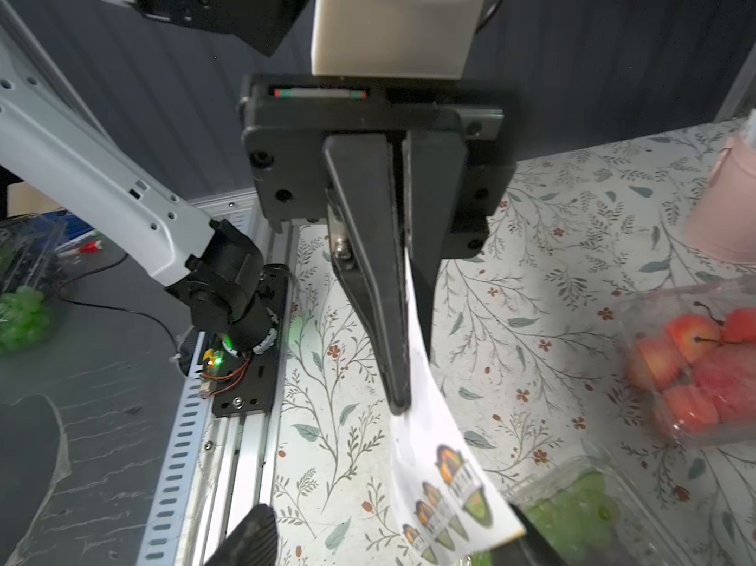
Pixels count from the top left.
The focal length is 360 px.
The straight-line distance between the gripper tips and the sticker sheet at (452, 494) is 2.1 cm.
